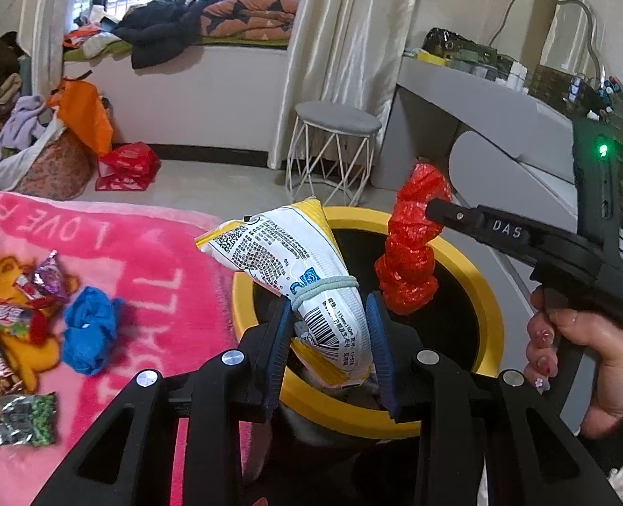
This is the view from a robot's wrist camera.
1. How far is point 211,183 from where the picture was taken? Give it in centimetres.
Approximately 133.6 cm.
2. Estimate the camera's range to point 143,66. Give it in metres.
Approximately 1.034 m.
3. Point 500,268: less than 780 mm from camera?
Yep.
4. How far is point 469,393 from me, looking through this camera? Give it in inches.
Approximately 2.5 in.
